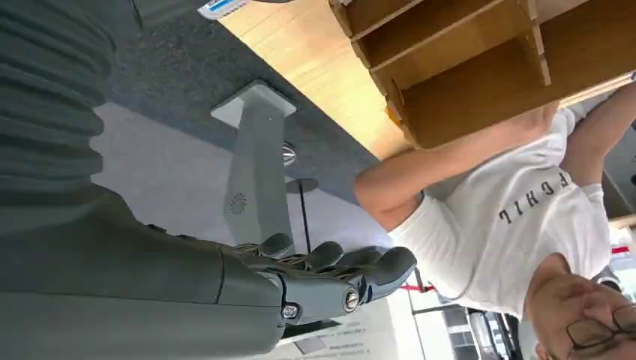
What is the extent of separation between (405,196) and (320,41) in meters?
0.355

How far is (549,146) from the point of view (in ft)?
2.419

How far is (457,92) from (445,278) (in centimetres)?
53.5

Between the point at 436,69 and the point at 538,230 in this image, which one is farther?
the point at 538,230

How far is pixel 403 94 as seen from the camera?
11.50 inches

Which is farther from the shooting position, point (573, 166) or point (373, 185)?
point (573, 166)

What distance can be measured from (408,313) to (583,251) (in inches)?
209.24

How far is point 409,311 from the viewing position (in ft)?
18.270

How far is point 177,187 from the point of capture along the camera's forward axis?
227.4 cm

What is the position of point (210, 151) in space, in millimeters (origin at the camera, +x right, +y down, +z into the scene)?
(-637, -181, 1911)

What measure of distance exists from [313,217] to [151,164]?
188.0 centimetres

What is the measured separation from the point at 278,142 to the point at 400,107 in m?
1.282

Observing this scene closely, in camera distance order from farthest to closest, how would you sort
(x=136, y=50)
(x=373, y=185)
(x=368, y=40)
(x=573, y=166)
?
(x=136, y=50)
(x=573, y=166)
(x=373, y=185)
(x=368, y=40)

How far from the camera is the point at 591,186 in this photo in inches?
30.78

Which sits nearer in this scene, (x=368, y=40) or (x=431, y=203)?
(x=368, y=40)

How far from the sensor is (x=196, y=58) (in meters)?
1.268

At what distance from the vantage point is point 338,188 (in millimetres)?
2808

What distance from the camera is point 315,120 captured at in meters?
1.789

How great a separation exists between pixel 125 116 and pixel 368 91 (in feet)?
4.828

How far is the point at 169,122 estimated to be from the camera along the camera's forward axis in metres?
1.603

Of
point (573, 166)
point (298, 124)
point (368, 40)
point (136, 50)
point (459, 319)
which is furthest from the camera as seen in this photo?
point (459, 319)

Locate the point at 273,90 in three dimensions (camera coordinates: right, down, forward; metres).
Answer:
(-0.206, -0.417, 1.476)

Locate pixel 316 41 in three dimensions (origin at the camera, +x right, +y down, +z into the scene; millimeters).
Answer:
(-2, -140, 322)
